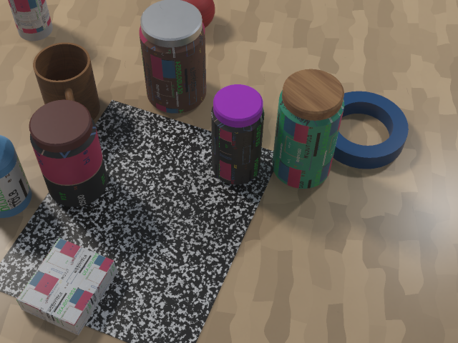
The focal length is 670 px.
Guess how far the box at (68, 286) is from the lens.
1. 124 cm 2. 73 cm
2.
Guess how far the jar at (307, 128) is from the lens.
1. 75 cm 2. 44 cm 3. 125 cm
1.
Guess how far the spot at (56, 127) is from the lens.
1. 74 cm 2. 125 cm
1.
